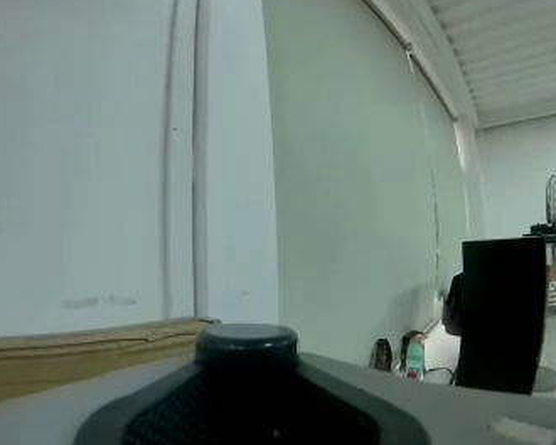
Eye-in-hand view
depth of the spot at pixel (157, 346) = 17.3 cm
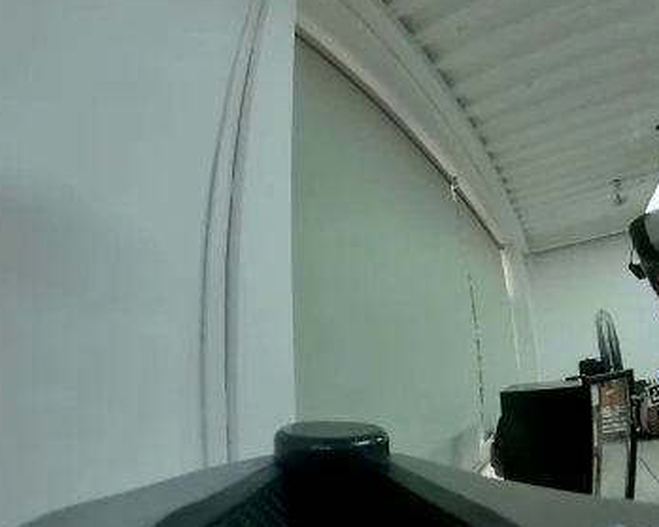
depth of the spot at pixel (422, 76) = 157.2 cm
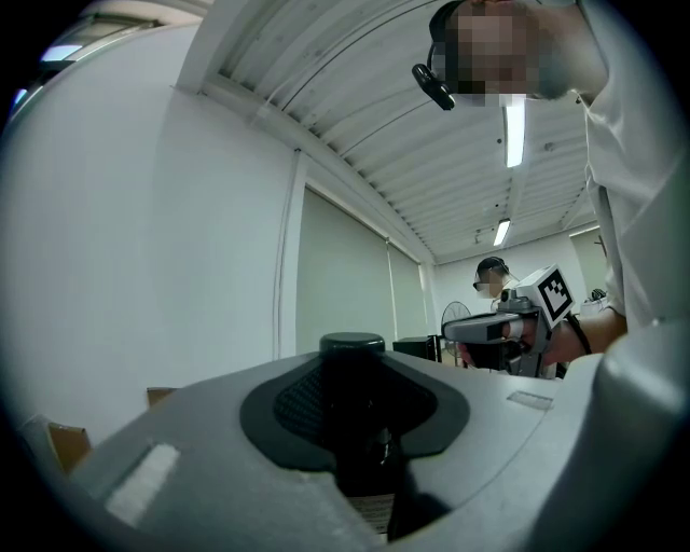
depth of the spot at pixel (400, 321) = 246.4 cm
